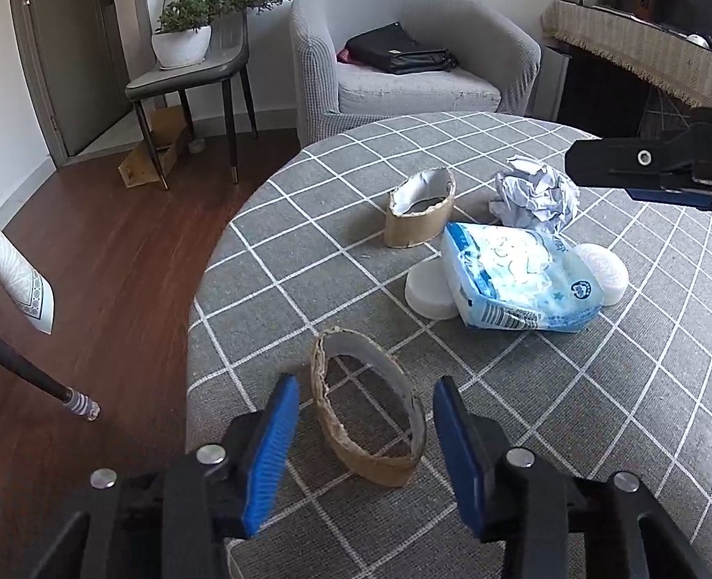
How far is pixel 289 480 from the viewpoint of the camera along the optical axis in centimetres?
11.9

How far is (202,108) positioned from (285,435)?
70.22 inches

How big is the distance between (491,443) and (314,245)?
149mm

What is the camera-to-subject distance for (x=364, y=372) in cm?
15.0

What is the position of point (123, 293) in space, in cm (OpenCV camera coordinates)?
(-65.0, 1.1, 91.1)

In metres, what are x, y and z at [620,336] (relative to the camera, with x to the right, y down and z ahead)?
(0.134, 0.024, 0.156)

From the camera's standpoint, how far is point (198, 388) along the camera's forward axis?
144mm

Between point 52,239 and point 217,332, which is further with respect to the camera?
point 52,239

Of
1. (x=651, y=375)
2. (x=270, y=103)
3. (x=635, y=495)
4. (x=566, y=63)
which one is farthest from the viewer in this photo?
(x=270, y=103)

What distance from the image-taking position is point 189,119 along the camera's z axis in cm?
145.0

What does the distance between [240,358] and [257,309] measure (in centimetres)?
2.8

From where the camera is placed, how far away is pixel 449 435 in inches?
3.62

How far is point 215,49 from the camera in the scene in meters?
1.154

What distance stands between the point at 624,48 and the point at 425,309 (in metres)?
1.306

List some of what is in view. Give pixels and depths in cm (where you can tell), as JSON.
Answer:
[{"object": "blue tissue packet", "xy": [520, 278], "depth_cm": 16.1}, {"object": "crumpled paper ball", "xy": [535, 195], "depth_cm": 18.5}, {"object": "torn cardboard ring", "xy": [367, 416]}, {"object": "cluttered sideboard", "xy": [673, 48]}, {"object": "grey checked cloth", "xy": [642, 434], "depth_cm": 11.9}]

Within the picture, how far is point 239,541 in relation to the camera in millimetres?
102

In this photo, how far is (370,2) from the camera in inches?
43.16

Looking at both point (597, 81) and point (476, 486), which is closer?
point (476, 486)
